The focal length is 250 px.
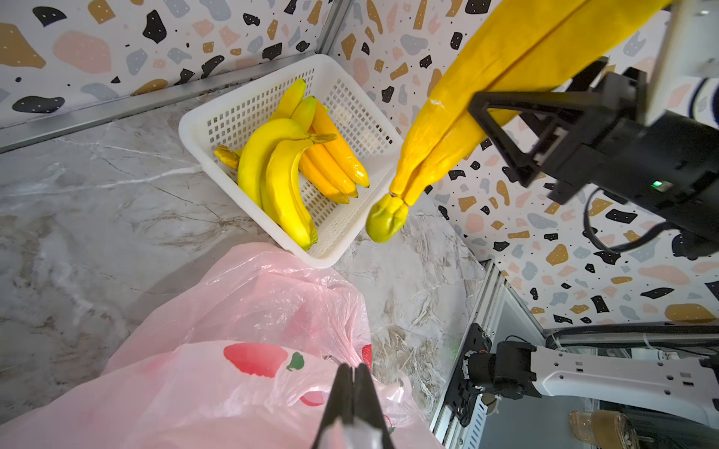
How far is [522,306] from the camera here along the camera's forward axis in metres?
0.763

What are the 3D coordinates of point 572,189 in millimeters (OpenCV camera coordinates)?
(162, -31, 188)

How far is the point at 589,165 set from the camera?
0.574 ft

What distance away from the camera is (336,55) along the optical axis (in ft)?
2.201

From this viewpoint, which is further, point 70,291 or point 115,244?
point 115,244

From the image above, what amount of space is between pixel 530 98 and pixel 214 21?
0.486 metres

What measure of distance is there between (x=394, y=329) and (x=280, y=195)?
0.324 meters

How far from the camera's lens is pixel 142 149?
37.3 centimetres

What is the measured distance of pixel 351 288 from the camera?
43.9cm

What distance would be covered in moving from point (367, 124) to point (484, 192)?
354mm

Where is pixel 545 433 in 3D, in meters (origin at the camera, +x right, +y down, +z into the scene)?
(0.483, 0.474, 0.637)

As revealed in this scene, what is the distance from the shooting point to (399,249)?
22.57 inches

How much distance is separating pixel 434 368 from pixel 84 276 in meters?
0.574

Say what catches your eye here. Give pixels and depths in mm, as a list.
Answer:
- white perforated plastic basket (343, 93): 524 mm

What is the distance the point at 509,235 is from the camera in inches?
27.00

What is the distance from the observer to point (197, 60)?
1.461ft

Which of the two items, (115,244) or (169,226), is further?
(169,226)

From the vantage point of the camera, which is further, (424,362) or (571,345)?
(571,345)
